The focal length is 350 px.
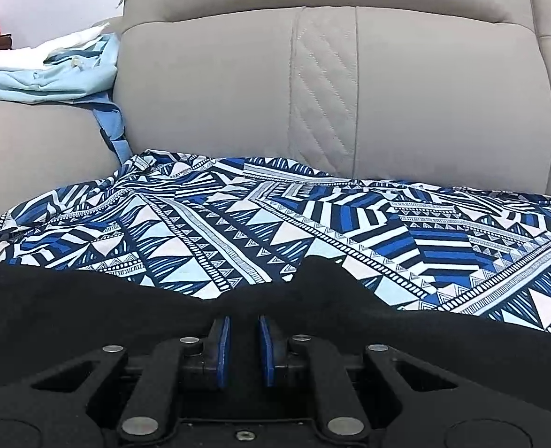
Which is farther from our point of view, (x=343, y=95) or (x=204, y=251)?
(x=343, y=95)

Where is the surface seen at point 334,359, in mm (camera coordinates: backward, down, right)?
(-88, 36, 16)

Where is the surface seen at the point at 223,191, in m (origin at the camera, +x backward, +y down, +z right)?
(-0.368, -0.035, -0.055)

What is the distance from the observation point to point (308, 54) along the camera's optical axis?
1.342 ft

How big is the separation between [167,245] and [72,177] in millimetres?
256

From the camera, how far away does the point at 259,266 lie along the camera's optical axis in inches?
9.08

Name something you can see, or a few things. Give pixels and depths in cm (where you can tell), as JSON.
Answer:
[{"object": "sofa", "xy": [224, 85], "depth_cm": 45.0}, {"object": "black pants", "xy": [59, 319]}, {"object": "light blue garment", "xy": [50, 76], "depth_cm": 44.6}]

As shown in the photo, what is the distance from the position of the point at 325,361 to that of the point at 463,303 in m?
0.133

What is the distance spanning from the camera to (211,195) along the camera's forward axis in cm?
35.4

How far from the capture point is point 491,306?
6.80 inches

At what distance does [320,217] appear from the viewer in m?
0.292

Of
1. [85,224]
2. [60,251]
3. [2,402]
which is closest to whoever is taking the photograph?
[2,402]

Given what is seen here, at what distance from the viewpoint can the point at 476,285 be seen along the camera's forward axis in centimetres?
19.1

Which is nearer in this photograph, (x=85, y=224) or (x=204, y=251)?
(x=204, y=251)

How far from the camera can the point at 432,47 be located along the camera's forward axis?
0.376 metres

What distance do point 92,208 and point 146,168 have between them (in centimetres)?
12.9

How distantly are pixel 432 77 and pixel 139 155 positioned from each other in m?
0.428

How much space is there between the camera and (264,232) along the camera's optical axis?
0.895 feet
